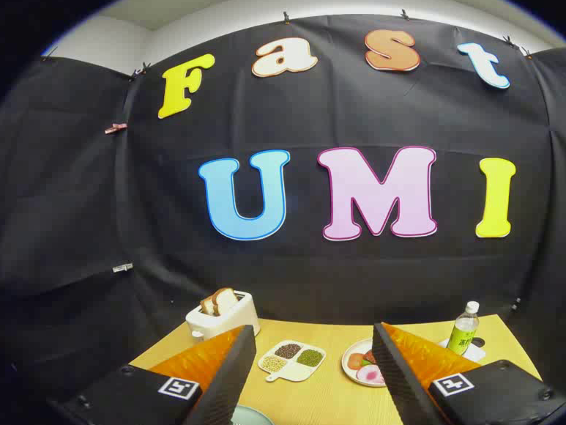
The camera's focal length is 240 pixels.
1. Compute the depth of the table at 316,408 in camera coordinates. In cm, please. Digits only.
34.6
2. Okay, the point at 346,233 versus the point at 199,143: which one's closer to the camera?
point at 346,233
3. Estimate the true distance between the point at 199,143 and the table at 316,408. In cm, please. Digits only.
102.5
